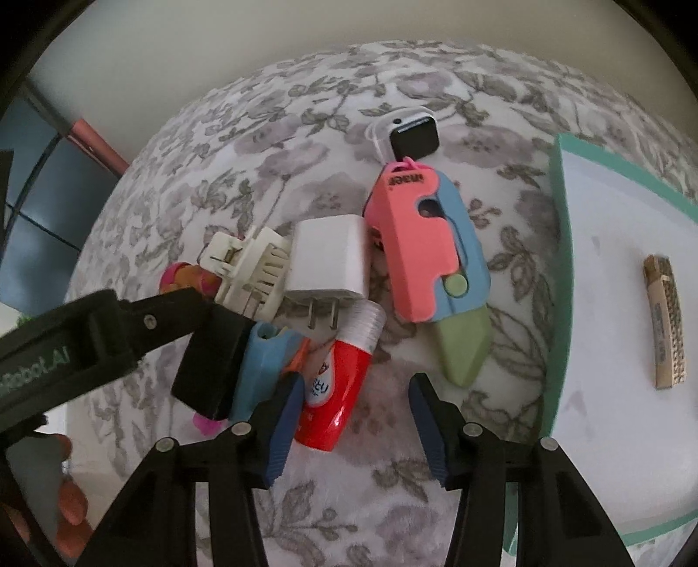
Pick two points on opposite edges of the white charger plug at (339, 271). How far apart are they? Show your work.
Physical size: about 4.0 cm
Endpoints: (289, 268), (369, 274)
Apparent size = sqrt((369 - 289)^2 + (274 - 268)^2) = 80 px
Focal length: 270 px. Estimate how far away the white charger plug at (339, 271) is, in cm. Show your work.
Depth = focal length * physical size / apparent size = 270 * 4.0 / 80 = 13.5 cm
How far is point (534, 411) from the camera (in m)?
0.10
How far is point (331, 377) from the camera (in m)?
0.11
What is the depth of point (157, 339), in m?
0.08
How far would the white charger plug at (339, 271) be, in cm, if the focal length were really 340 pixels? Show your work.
Depth = focal length * physical size / apparent size = 340 * 4.0 / 80 = 17.0 cm
